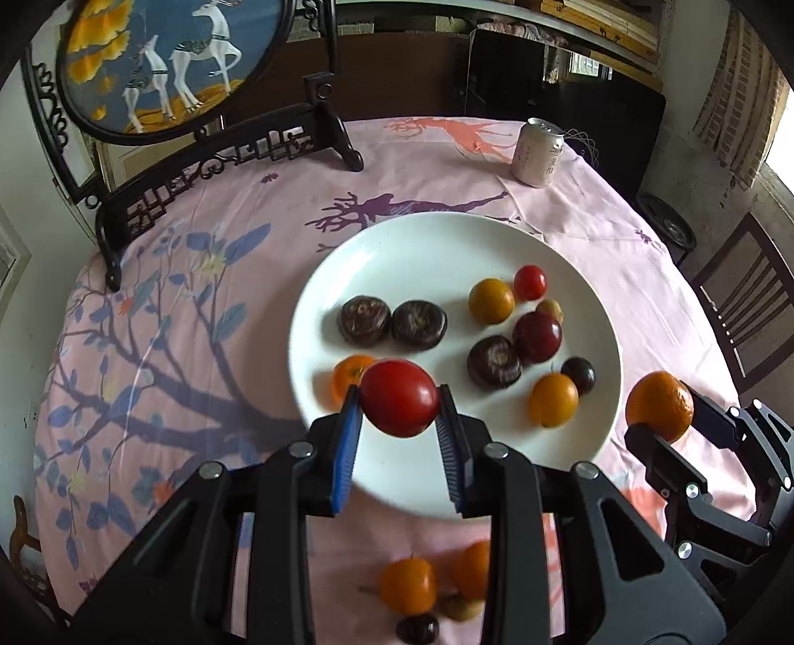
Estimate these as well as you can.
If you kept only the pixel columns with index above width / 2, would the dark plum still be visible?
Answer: Yes
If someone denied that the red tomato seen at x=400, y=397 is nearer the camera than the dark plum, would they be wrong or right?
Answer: Wrong
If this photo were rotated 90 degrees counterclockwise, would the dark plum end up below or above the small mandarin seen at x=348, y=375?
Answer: Above
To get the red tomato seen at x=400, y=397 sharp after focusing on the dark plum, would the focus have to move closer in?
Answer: Yes
